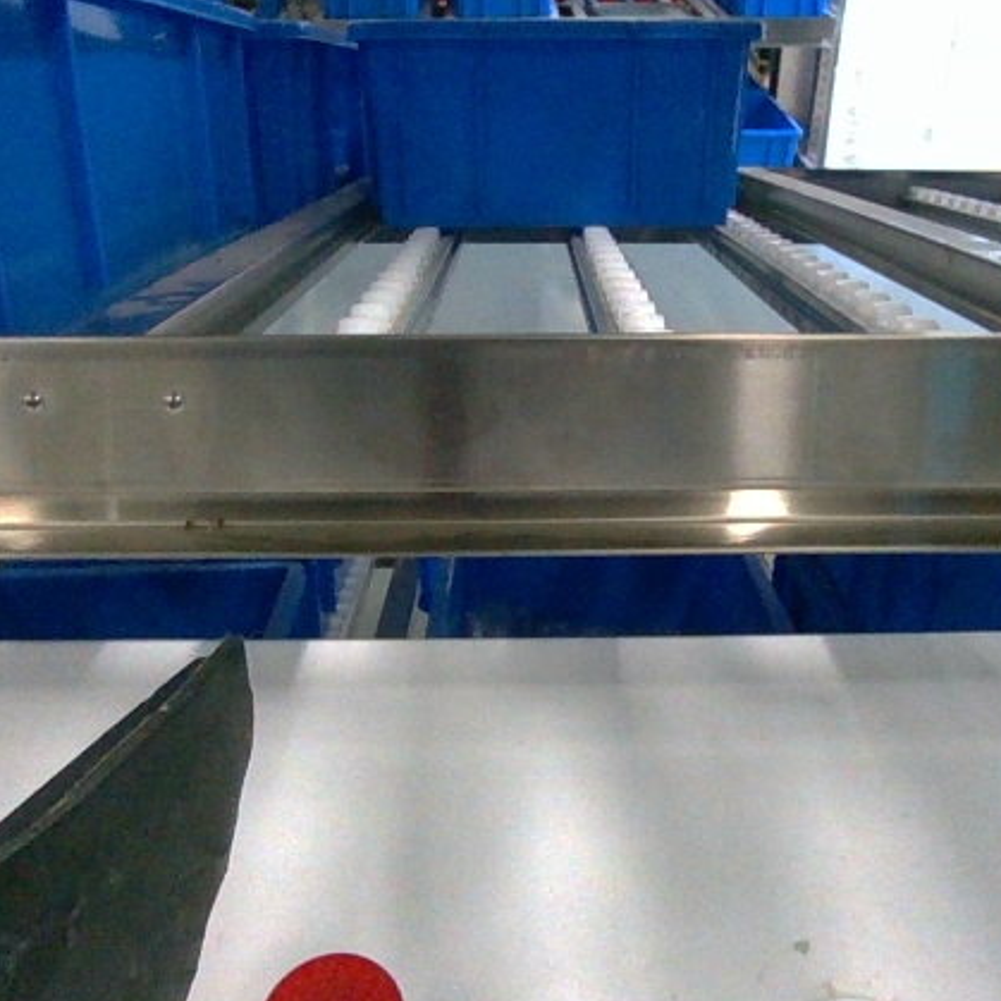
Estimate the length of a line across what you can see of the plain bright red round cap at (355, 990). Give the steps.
True size: about 4.2 cm
Endpoints: (273, 990), (400, 990)
Size in pixels = 400 - 273 = 127 px
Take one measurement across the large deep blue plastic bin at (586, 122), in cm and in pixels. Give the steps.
True size: about 31.8 cm
Endpoints: (369, 124), (735, 121)
Size in pixels = sqrt((735 - 369)^2 + (124 - 121)^2) = 366 px
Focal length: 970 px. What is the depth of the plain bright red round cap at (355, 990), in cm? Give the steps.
Distance = focal length * true size / size in pixels = 970 * 4.2 / 127 = 32.1 cm
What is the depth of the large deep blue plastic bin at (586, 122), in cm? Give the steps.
Distance = focal length * true size / size in pixels = 970 * 31.8 / 366 = 84.3 cm
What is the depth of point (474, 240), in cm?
88.8
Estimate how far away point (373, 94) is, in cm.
82.0
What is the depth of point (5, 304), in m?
0.405
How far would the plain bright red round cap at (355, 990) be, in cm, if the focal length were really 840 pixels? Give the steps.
Distance = focal length * true size / size in pixels = 840 * 4.2 / 127 = 27.8 cm
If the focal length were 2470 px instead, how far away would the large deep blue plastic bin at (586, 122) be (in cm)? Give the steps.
Distance = focal length * true size / size in pixels = 2470 * 31.8 / 366 = 214.6 cm
